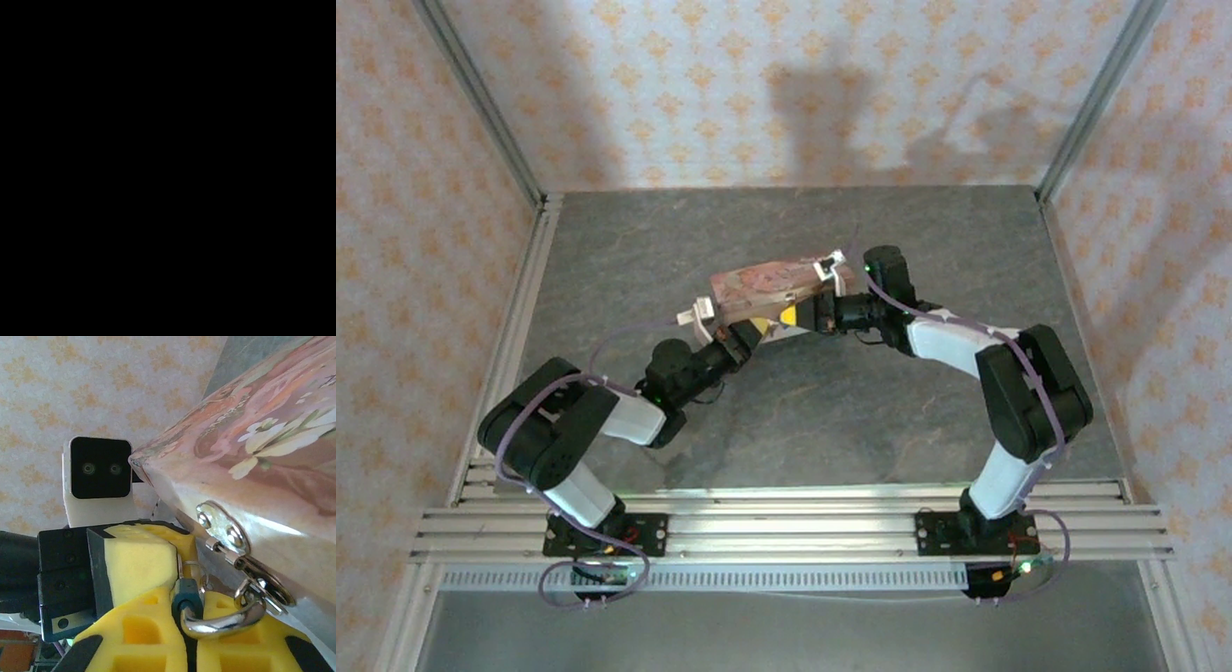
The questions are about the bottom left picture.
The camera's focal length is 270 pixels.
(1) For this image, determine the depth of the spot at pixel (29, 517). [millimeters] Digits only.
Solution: 709
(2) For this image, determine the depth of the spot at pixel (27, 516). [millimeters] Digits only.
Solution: 706
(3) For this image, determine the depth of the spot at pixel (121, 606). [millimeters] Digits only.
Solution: 77
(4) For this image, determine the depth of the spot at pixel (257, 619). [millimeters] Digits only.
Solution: 66
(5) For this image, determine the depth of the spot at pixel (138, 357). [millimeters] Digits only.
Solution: 595
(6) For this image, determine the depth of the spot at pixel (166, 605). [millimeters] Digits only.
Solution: 77
